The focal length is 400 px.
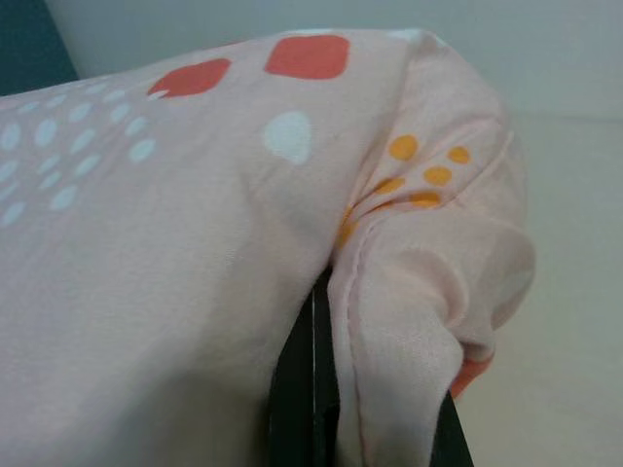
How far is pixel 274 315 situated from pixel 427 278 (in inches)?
1.25

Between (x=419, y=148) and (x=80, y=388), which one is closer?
(x=80, y=388)

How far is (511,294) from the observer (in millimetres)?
109

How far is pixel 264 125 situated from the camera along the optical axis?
0.10 m

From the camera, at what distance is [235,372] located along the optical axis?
7.1 cm

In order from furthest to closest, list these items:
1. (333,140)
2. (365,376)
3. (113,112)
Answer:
(113,112), (333,140), (365,376)

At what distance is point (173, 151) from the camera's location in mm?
97

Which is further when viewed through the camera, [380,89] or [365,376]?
[380,89]

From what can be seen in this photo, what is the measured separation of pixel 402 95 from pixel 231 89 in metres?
0.05

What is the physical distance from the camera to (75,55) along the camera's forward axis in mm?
791

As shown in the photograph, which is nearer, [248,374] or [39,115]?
[248,374]

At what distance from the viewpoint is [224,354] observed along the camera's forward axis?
0.07 m

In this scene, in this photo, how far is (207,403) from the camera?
0.223ft

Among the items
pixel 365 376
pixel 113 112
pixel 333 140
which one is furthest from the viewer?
pixel 113 112

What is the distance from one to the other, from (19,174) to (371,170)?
11.4 cm

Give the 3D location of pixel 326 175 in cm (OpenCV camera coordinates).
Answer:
(0.3, -1.3, 9.3)

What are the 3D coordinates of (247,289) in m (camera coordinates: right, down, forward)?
(-0.012, 0.011, 0.075)

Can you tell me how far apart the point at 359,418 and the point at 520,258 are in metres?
0.07

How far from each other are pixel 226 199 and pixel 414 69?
0.08 meters

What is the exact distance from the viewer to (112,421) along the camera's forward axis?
6.3cm

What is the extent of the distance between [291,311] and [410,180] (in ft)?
0.16

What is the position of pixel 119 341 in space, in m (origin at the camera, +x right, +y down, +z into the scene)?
(-0.033, 0.019, 0.067)

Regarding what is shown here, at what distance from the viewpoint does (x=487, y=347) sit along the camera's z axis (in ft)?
0.29
